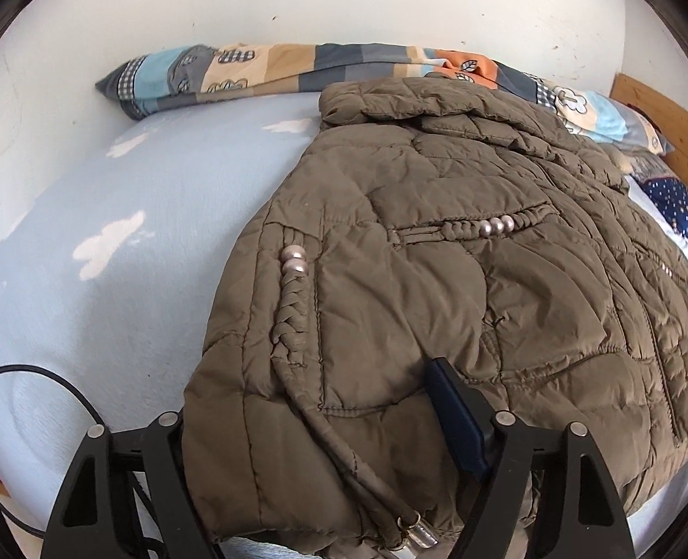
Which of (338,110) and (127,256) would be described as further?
(338,110)

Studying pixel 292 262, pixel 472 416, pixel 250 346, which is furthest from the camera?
pixel 292 262

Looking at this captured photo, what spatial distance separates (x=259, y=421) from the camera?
0.074 meters

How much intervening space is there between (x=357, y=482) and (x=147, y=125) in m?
0.816

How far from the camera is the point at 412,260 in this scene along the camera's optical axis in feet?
0.437

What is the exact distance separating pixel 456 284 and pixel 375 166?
0.115m

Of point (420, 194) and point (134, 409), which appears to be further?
point (420, 194)

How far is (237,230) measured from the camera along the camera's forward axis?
0.204 metres

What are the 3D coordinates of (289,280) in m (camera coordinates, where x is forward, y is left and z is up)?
(0.115, 0.022, -0.001)

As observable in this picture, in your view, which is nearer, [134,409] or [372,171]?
[134,409]

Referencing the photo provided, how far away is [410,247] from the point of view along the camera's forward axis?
0.140 metres

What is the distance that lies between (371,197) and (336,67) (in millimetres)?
565

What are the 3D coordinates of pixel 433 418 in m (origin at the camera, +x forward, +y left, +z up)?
(0.085, -0.031, -0.048)

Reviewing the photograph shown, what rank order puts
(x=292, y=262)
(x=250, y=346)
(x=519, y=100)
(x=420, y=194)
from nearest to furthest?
(x=250, y=346), (x=292, y=262), (x=420, y=194), (x=519, y=100)

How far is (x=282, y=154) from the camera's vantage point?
298 mm

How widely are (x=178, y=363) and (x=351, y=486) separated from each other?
0.116 m

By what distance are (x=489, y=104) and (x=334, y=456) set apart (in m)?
0.379

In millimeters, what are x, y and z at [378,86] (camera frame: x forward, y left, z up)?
(305, -47, 256)

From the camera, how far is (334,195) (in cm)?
16.4

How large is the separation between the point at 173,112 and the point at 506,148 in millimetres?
771

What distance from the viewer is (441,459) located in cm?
7.3

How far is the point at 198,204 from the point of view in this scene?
232 mm

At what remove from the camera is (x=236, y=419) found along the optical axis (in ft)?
0.238
